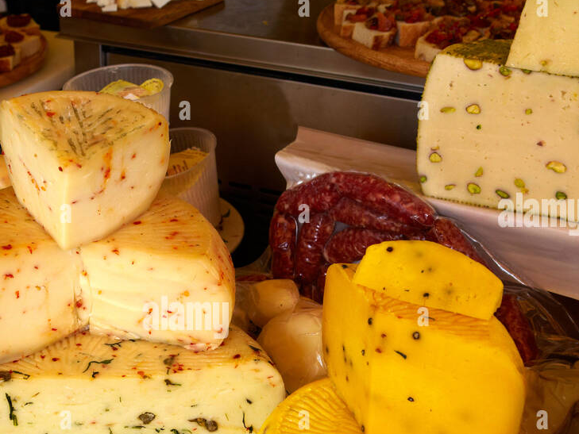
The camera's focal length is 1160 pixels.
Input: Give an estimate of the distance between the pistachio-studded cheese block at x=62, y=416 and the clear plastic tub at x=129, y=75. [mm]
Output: Approx. 413mm.
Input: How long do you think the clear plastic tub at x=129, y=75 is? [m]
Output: Approx. 0.09m.
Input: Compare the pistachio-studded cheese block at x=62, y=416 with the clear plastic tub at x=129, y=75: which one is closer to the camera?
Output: The pistachio-studded cheese block.
